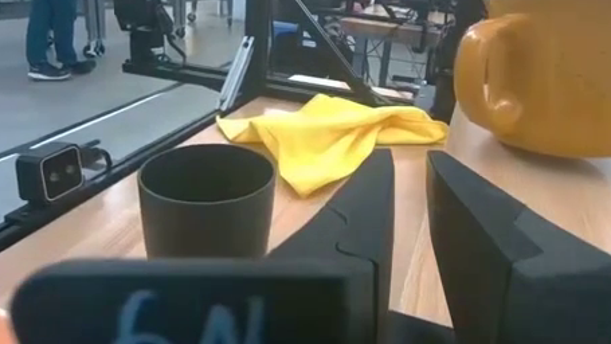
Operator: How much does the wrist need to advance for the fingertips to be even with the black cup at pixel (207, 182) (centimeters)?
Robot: 15.3 cm.
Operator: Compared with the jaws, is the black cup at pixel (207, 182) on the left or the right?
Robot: Left.
